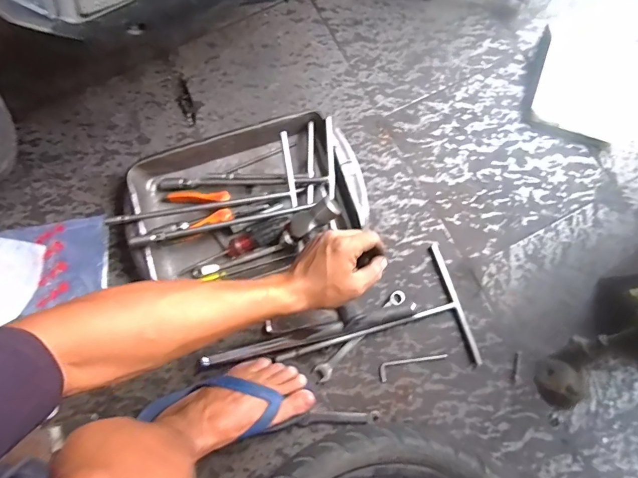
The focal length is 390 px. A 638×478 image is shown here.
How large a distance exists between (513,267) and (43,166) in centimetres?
81.3

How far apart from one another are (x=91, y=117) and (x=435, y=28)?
64.6 centimetres

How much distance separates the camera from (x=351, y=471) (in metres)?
0.51

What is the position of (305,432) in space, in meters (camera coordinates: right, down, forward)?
(-0.020, 0.289, 0.585)

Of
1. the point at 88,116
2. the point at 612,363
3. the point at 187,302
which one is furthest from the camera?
the point at 88,116

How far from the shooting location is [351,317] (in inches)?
20.45

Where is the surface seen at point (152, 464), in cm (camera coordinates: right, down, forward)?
(-10.8, 14.6, 25.3)

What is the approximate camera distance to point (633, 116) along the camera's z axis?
0.68 m

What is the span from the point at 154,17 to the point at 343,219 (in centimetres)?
36.5

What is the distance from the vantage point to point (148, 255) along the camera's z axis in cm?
59.4

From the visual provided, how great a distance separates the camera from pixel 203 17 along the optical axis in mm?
734

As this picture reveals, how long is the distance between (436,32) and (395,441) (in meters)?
0.69

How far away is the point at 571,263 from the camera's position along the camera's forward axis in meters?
0.65

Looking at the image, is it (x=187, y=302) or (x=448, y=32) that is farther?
(x=448, y=32)

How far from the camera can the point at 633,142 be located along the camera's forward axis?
2.228 feet

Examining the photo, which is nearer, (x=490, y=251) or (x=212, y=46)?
(x=490, y=251)

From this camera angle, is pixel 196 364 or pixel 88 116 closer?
pixel 196 364

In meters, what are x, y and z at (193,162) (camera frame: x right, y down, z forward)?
(-0.214, -0.131, 0.666)

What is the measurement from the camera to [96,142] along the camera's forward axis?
0.68 m

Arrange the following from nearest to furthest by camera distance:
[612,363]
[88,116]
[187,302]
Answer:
[187,302] → [612,363] → [88,116]

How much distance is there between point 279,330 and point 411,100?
0.46 m

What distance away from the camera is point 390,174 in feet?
2.20

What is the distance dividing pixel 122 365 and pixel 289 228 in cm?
32.0
